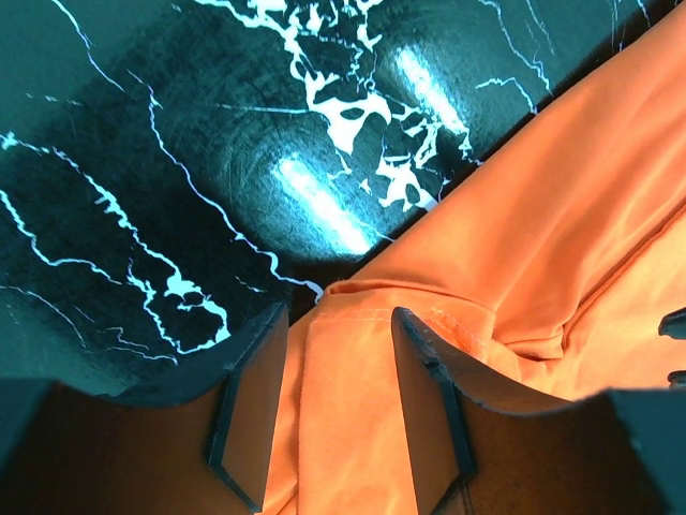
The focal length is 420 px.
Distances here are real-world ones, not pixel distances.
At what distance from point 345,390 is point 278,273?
6.0cm

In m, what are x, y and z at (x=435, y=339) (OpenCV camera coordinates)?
(0.023, 0.020, 0.107)

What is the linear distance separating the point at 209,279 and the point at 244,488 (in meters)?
0.09

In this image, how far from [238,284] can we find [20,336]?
0.07m

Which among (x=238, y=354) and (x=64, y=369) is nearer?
(x=238, y=354)

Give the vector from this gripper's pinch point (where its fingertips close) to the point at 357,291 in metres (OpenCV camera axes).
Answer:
(0.007, -0.007, 0.019)

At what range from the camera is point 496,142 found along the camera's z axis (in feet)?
0.62

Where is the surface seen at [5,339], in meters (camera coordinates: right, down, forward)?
(-0.115, 0.026, 0.140)

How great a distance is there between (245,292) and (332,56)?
3.78 inches

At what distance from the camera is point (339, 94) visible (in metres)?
0.16

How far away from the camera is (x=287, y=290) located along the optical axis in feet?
0.56

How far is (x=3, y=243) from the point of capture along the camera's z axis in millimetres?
133

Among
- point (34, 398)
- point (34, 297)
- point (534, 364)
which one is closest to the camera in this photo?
point (34, 398)

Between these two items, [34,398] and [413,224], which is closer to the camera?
[34,398]

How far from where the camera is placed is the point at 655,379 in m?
0.27

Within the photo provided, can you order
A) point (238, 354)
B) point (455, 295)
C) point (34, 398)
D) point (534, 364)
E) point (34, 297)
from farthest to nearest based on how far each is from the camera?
1. point (534, 364)
2. point (455, 295)
3. point (34, 297)
4. point (238, 354)
5. point (34, 398)

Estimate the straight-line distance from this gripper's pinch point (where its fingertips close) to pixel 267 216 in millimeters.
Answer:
48

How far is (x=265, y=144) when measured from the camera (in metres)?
0.15

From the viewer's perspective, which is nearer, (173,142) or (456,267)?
(173,142)

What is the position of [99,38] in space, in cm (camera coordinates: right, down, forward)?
(-7.7, -7.0, 12.9)

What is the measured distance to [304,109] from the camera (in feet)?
0.51

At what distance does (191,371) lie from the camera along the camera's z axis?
0.08 m

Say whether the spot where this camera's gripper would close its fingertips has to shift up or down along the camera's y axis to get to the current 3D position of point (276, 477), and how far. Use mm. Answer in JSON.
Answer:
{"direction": "down", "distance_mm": 75}

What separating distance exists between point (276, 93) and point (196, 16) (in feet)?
0.11

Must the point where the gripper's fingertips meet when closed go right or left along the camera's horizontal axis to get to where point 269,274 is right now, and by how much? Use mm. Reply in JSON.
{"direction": "left", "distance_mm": 28}

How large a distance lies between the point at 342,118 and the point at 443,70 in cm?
4.9

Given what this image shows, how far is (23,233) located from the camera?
0.441 ft
